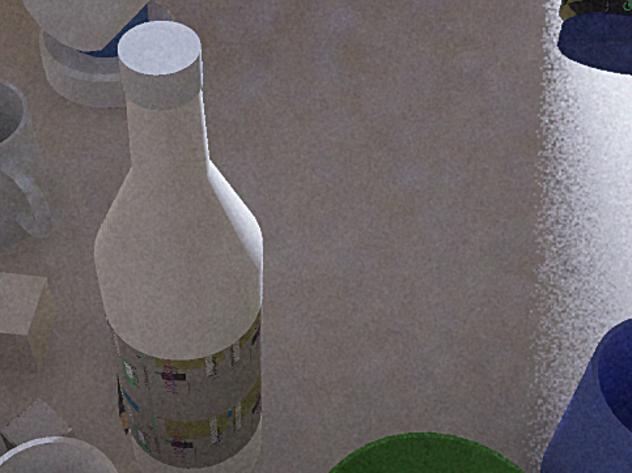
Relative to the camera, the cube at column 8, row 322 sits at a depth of 57.9 centimeters.
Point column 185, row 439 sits 50.4 centimeters from the camera.
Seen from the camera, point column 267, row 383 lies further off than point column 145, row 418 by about 11.3 centimeters.
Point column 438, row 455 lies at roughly 55.8 centimeters from the camera.
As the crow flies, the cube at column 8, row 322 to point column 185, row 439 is 14.8 centimeters.
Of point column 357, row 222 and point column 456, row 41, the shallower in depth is point column 357, row 222.
